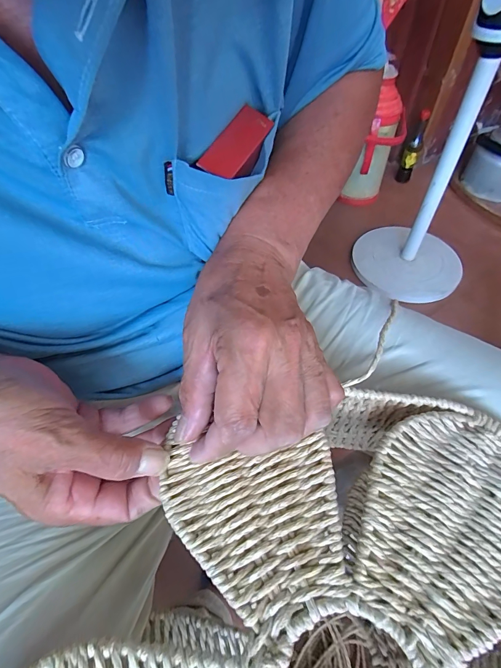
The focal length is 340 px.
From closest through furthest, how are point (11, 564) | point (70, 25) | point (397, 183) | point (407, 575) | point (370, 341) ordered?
point (70, 25)
point (407, 575)
point (11, 564)
point (370, 341)
point (397, 183)

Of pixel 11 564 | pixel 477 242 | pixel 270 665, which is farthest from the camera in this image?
pixel 477 242

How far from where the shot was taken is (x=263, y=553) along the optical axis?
0.20 m

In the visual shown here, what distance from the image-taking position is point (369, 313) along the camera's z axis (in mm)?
330

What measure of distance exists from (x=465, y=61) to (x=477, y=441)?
1300 mm

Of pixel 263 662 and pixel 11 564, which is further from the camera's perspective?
pixel 11 564

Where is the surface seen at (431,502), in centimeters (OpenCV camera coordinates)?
(11.1, 10.3, 21.1)

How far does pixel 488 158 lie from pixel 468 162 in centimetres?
5.9

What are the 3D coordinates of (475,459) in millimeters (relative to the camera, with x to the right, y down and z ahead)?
(148, 82, 226)

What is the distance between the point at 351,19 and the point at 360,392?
0.28 meters

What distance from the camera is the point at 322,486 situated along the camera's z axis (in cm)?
21.4

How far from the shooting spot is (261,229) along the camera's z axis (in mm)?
249

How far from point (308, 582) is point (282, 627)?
0.079ft

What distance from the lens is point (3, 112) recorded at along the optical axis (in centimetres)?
15.4

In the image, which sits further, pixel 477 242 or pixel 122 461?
pixel 477 242

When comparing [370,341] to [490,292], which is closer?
[370,341]

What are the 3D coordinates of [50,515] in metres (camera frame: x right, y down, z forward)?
(-0.116, 0.105, 0.199)

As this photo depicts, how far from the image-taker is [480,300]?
0.96 meters

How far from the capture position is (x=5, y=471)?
18.3 cm

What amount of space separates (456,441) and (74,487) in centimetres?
24.8

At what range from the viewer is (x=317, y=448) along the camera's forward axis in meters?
0.23

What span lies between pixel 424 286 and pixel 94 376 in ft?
2.93

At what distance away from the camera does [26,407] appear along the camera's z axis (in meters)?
0.18
